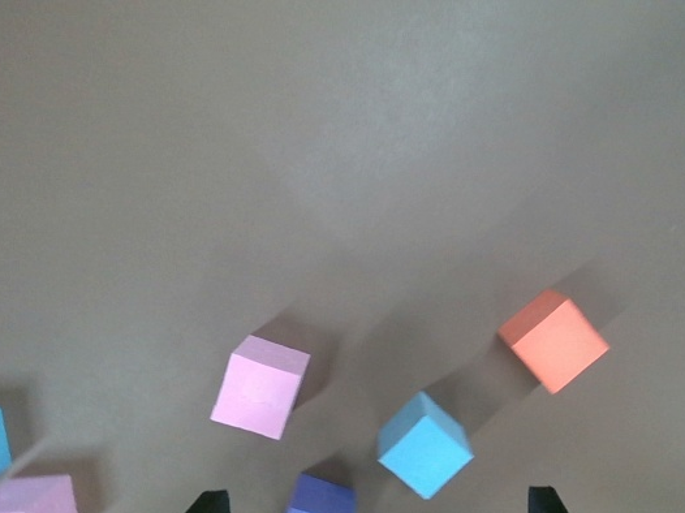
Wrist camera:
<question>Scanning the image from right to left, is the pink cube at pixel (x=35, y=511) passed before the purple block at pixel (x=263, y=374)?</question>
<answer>no</answer>
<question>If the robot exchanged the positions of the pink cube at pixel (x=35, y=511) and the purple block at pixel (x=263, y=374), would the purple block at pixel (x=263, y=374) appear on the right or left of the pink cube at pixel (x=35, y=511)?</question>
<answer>left</answer>
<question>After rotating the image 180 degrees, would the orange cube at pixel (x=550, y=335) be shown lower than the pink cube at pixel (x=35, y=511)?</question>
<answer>yes</answer>
